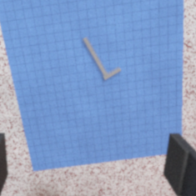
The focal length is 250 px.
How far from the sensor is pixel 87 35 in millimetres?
363

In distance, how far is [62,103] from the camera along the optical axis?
39.0 centimetres

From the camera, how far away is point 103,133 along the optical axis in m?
0.415

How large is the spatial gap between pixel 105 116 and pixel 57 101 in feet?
0.269

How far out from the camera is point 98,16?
14.05 inches

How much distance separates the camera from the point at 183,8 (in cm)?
36.8

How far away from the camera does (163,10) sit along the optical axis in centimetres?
36.6

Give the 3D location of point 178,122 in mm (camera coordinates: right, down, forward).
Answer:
(131, 40, 424)

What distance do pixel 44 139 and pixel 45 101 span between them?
0.068 m

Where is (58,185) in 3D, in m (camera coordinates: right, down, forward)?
(-0.073, 0.159, 0.440)

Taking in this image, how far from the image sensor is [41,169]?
16.66 inches

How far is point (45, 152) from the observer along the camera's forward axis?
413mm
